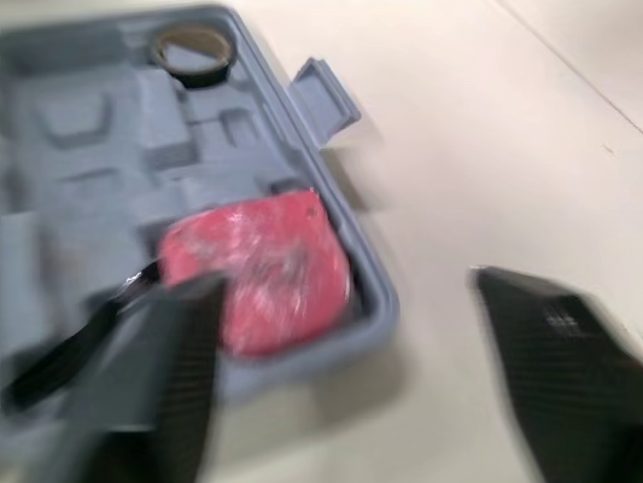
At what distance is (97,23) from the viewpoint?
22.5 cm

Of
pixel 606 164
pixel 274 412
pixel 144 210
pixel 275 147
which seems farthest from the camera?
pixel 606 164

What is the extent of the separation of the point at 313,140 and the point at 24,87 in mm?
140

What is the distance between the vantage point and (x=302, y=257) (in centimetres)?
15.1

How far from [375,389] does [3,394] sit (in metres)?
0.109

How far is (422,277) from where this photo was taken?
18.3cm

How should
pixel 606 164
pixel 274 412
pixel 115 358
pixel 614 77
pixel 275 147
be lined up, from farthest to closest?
pixel 614 77, pixel 606 164, pixel 275 147, pixel 274 412, pixel 115 358

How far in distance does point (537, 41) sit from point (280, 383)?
28.6 cm

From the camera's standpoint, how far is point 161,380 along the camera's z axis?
2.51 inches

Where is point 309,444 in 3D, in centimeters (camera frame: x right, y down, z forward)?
(-0.4, 6.2, 14.1)

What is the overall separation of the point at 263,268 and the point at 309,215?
1.10 inches

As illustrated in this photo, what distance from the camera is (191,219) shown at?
161mm

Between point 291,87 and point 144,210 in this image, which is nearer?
point 144,210

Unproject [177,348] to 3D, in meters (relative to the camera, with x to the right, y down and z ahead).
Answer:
(-0.022, 0.016, 0.069)

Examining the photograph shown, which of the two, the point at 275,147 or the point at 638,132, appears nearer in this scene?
the point at 275,147

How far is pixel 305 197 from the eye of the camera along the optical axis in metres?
0.170

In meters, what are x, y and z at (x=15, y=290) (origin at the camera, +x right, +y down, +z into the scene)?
(-0.095, 0.015, 0.142)

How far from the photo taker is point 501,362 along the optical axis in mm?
93

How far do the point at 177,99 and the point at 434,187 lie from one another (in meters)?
0.122

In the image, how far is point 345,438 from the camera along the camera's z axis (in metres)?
0.143

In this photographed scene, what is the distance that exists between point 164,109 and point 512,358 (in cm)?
17.3

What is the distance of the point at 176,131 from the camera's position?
19.4 cm

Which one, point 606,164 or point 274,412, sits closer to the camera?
point 274,412
